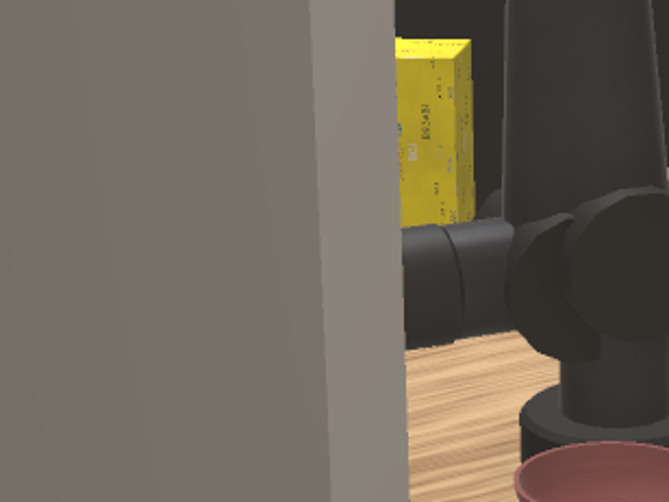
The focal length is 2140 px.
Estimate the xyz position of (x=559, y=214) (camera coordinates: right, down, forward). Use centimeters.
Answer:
(12.8, -2.1, 120.9)

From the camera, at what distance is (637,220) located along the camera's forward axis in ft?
3.890

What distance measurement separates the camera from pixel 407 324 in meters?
1.202

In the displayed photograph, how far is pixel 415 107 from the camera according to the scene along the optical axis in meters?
1.478

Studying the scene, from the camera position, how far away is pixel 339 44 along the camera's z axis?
1.497 ft

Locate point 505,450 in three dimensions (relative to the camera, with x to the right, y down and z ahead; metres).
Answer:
(0.104, 0.122, 1.303)

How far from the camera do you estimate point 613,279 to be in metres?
1.192

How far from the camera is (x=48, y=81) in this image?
61.6cm

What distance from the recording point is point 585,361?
1233 mm

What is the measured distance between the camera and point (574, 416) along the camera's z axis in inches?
49.13
